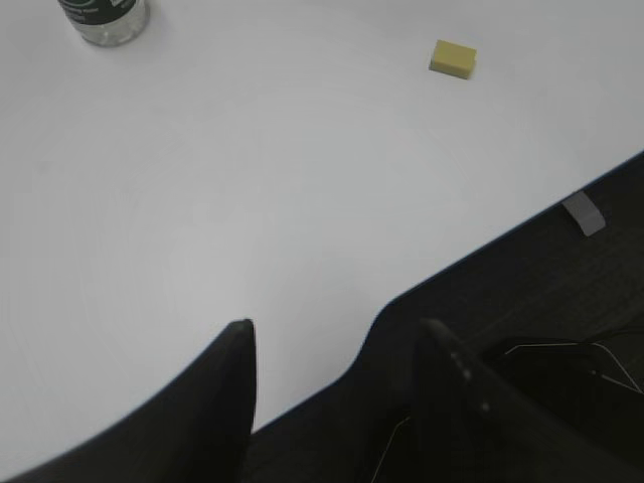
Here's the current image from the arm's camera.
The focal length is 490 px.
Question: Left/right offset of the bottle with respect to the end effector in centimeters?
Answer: left 16.5 cm

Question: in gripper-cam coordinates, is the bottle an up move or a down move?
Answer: up

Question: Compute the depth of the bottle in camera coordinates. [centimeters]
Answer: 37.2 cm

